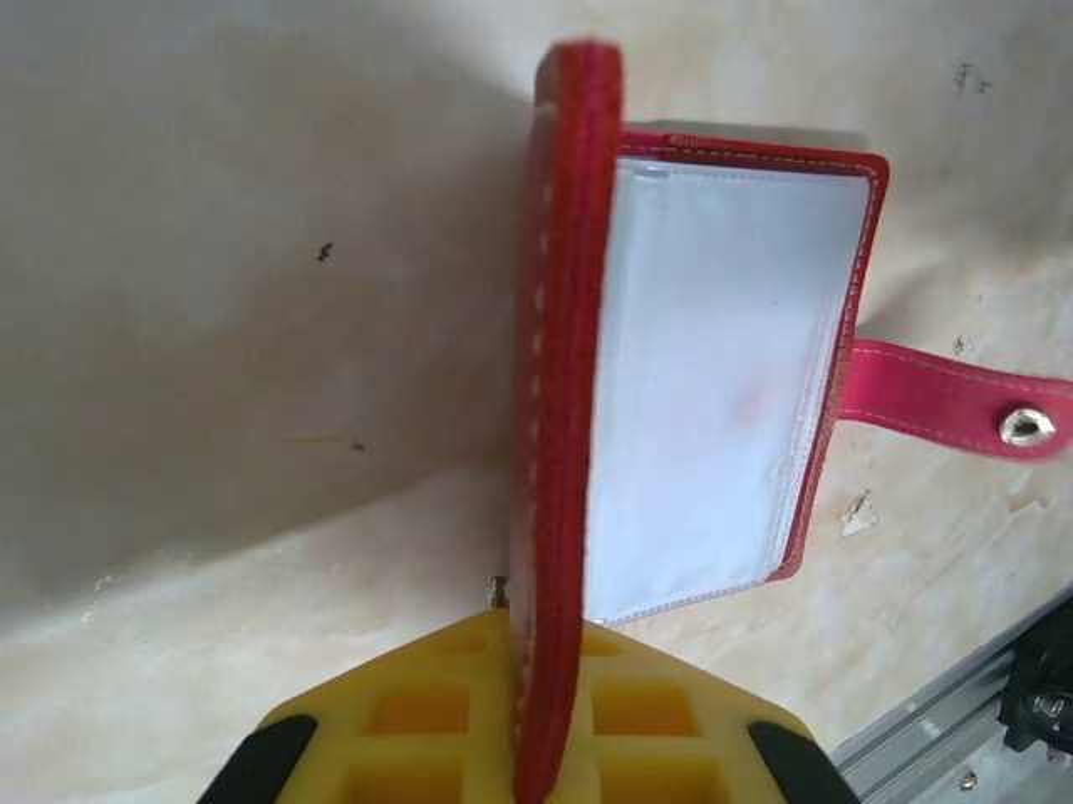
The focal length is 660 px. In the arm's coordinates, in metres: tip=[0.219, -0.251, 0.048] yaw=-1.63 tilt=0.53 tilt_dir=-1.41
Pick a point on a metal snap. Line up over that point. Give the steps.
Metal snap: at (1026, 427)
Going straight down, the gripper lands at: (434, 533)
Offset right in the picture ~ 0.127 m
Offset up in the picture ~ 0.012 m
Picture right, in the arm's axes = (cos(yaw), sin(yaw)) = (cos(-1.63), sin(-1.63)) = (-0.059, -0.998)
Picture up, in the arm's axes = (-sin(yaw), cos(yaw)) = (0.998, -0.059)
Move = offset right * picture right + offset up * picture up = 0.127 * (-0.059, -0.998) + 0.012 * (0.998, -0.059) = (0.004, -0.127) m
New position = tip + move = (0.219, -0.251) + (0.004, -0.127) = (0.223, -0.378) m
Distance to move = sqrt(0.004**2 + (-0.127)**2) = 0.127 m
Lined up before moving (within 0.02 m)? 0.127 >= 0.02, so no
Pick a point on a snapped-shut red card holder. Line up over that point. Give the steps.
Snapped-shut red card holder: at (691, 359)
Going straight down, the gripper lands at: (434, 533)
Offset right in the picture ~ 0.051 m
Offset up in the picture ~ 0.030 m
Picture right, in the arm's axes = (cos(yaw), sin(yaw)) = (cos(-1.63), sin(-1.63)) = (-0.059, -0.998)
Picture up, in the arm's axes = (-sin(yaw), cos(yaw)) = (0.998, -0.059)
Move = offset right * picture right + offset up * picture up = 0.051 * (-0.059, -0.998) + 0.030 * (0.998, -0.059) = (0.027, -0.053) m
New position = tip + move = (0.219, -0.251) + (0.027, -0.053) = (0.246, -0.304) m
Distance to move = sqrt(0.027**2 + (-0.053)**2) = 0.059 m
Lined up before moving (within 0.02 m)? 0.059 >= 0.02, so no
